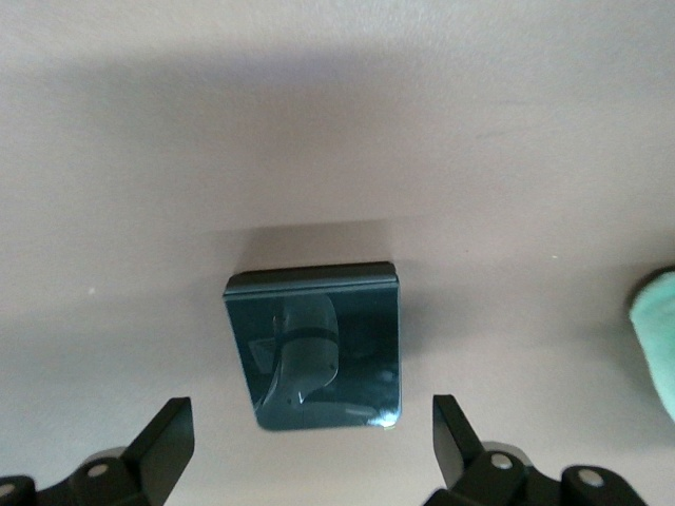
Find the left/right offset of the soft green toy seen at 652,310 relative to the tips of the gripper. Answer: Right 141 millimeters.
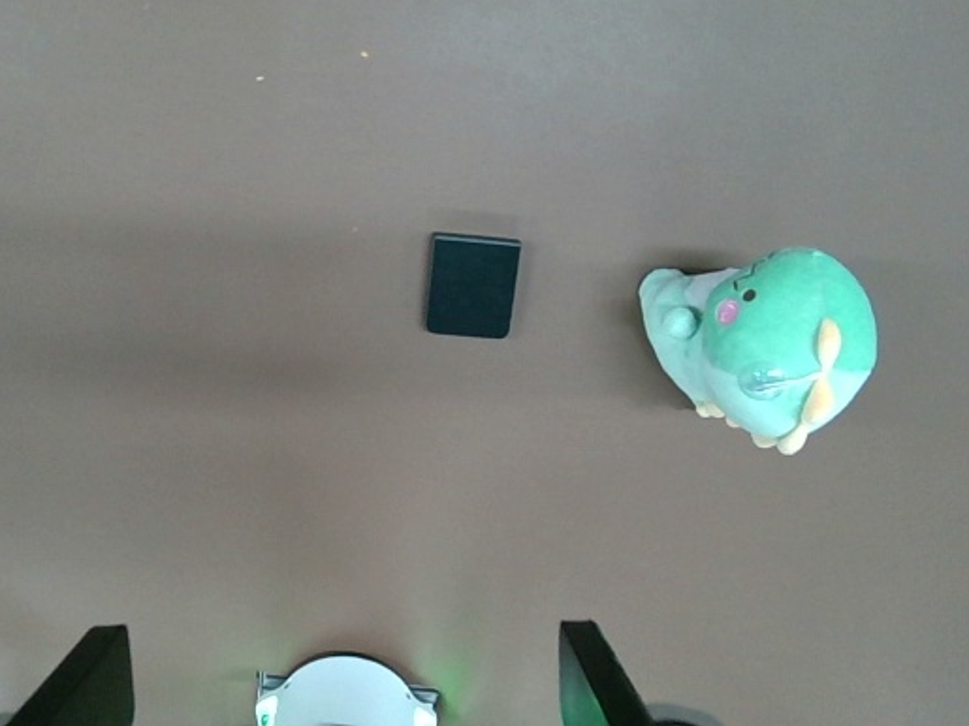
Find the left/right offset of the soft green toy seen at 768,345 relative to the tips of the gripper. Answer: Right 247 millimeters.
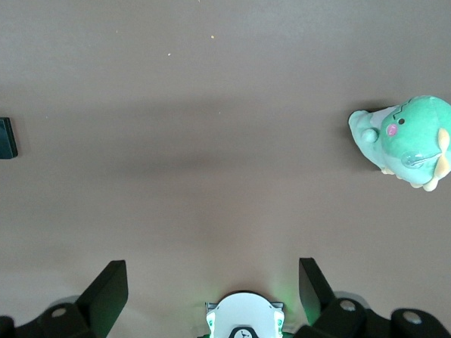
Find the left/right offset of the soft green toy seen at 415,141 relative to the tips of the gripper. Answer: Right 256 millimeters.
